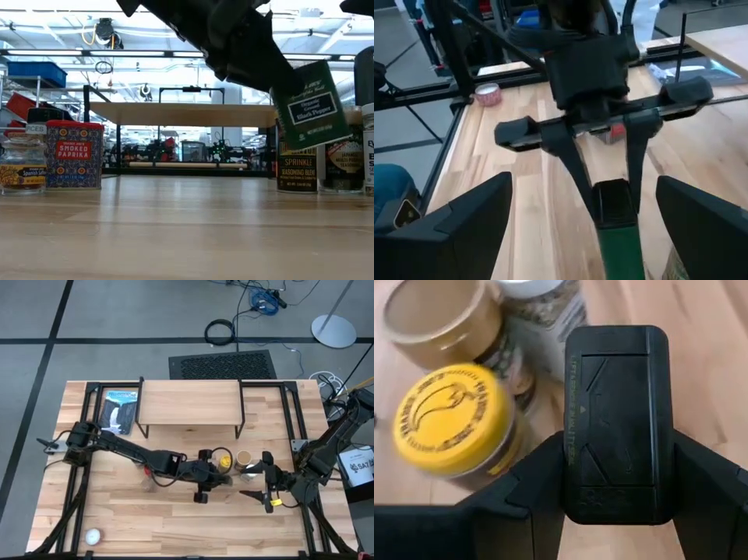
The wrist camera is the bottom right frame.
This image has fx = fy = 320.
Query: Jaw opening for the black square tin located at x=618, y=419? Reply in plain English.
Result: Maybe 1.2 inches.
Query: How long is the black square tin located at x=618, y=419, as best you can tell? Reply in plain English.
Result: 2.2 inches.
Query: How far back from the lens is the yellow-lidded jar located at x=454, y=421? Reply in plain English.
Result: Looks like 4.9 inches.
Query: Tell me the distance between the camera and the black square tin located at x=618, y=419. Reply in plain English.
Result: Its depth is about 3.5 inches.
